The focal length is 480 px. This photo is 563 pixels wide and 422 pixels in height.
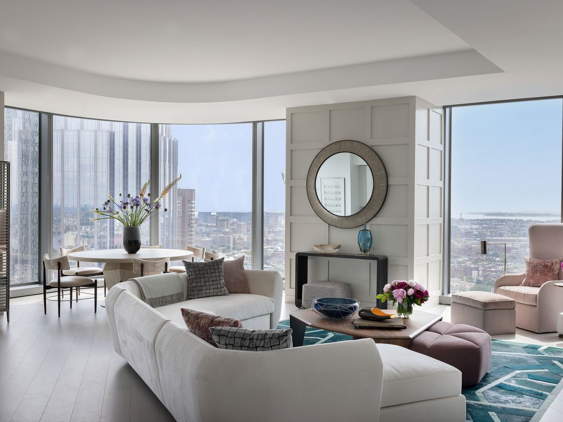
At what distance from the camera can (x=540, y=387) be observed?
347cm

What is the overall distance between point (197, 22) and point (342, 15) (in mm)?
1269

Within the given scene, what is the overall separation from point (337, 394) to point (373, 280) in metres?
3.93

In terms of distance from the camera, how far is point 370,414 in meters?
2.32

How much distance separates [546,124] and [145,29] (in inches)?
187

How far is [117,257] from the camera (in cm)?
551

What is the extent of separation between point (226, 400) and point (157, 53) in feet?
13.2

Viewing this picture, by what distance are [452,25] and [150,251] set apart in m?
4.38

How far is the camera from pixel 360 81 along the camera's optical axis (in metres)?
5.44

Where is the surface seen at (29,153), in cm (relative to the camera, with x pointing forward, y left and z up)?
(674, 352, 80)

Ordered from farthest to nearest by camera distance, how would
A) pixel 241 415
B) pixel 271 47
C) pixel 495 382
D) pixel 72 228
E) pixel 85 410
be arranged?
pixel 72 228
pixel 271 47
pixel 495 382
pixel 85 410
pixel 241 415

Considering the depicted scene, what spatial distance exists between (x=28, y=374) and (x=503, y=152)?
18.7ft

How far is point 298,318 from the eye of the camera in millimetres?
3882

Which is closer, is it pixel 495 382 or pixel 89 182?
pixel 495 382

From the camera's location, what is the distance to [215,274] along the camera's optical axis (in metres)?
4.70

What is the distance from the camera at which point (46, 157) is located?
6.89m

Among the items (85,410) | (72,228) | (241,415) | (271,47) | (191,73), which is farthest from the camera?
(72,228)

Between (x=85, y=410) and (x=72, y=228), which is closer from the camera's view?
(x=85, y=410)

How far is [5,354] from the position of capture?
409cm

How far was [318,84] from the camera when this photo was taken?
568 centimetres

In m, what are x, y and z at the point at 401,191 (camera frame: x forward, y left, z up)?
(5.86, -1.45, 0.23)

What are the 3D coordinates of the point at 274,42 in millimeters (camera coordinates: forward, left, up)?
(4730, 68, 1646)

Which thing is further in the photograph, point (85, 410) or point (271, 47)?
point (271, 47)
